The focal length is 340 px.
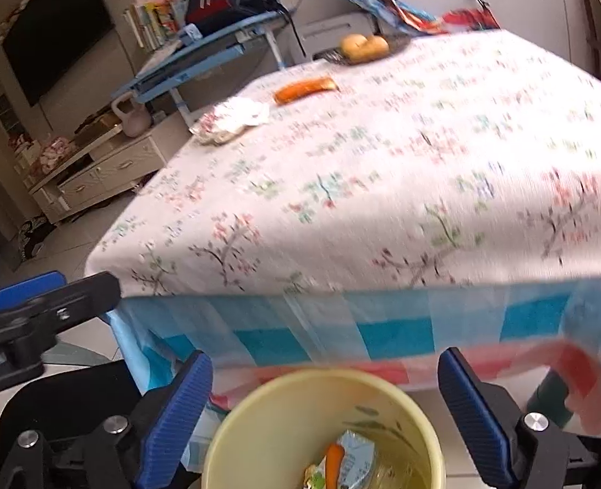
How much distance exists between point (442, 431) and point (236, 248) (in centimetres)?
42.7

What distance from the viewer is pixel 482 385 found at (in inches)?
3.17

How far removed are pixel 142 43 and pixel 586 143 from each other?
183.8 cm

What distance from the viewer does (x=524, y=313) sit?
0.204 metres

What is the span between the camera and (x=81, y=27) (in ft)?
4.744

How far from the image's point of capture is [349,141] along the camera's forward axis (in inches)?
9.83

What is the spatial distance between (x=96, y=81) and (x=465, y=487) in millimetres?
2566

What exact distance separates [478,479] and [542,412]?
13.3cm

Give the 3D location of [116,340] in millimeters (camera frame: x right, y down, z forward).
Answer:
(-183, 91, 290)

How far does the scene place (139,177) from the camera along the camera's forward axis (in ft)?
5.643

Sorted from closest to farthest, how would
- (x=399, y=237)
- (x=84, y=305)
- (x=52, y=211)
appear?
(x=84, y=305) → (x=399, y=237) → (x=52, y=211)

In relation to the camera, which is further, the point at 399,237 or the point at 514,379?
the point at 514,379

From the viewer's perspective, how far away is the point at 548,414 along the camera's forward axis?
0.333 metres

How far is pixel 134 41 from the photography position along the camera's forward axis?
154.7cm

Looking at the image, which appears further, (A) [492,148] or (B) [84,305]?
(A) [492,148]

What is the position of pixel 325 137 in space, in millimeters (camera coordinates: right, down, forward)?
(20, -89, 273)

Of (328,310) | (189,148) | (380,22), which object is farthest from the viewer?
(380,22)

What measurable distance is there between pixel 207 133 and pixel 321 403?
1.092 feet

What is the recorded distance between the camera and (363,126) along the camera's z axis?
0.265 metres

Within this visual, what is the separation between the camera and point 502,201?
14.5 cm

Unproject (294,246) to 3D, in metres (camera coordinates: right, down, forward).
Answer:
(-0.003, 0.001, 0.193)

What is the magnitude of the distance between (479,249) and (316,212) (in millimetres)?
91

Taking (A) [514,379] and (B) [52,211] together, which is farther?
(B) [52,211]
